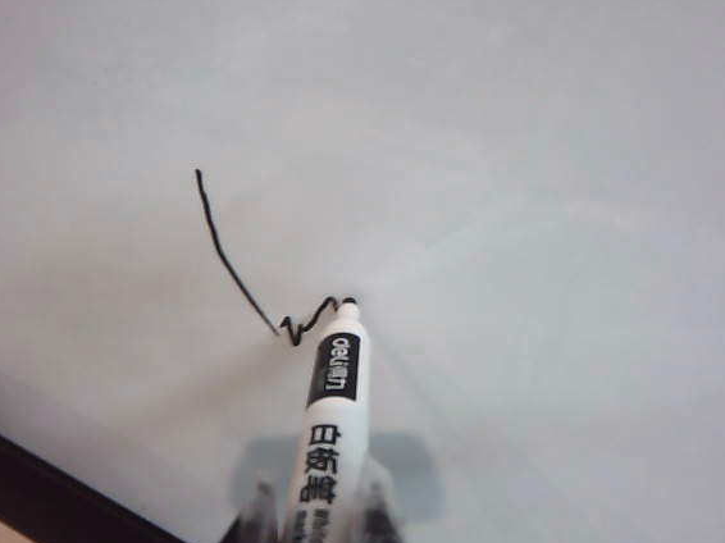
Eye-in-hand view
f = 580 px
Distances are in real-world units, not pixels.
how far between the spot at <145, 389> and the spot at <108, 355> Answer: 1.0 in
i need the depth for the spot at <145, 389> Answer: 10.4 in
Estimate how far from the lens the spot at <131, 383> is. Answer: 10.4 in
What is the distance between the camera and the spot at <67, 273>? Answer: 10.9 in
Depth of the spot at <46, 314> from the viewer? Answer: 10.9 in
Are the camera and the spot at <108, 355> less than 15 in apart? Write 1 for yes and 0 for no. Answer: 1
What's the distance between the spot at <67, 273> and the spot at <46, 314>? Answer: 0.8 in
